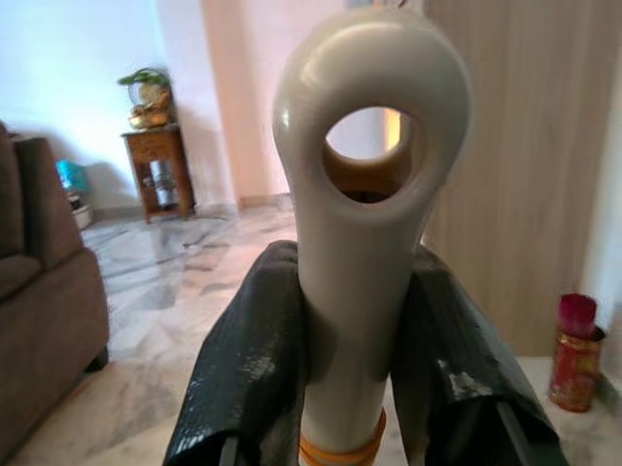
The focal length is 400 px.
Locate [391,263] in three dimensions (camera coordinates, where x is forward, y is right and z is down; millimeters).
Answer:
(66, 13, 5)

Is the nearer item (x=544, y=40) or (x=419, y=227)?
(x=419, y=227)

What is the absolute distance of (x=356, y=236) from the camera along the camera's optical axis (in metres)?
0.06

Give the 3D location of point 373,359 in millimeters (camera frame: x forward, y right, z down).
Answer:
(78, 12, 26)

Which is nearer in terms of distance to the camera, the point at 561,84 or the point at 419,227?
the point at 419,227

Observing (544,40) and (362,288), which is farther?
(544,40)

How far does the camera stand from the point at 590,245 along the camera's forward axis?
1.05m

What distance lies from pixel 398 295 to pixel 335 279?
14mm

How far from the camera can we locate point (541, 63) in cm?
91.0

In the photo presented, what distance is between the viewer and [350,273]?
0.213 feet

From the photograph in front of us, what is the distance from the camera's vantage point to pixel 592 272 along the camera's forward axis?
1.05 metres

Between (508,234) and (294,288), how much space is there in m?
1.12

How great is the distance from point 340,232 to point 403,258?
0.043ft

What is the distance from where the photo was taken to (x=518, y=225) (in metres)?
1.05

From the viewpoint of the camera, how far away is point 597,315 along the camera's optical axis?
103.0 centimetres

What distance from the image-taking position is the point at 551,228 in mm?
1049

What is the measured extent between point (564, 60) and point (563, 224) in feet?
1.34
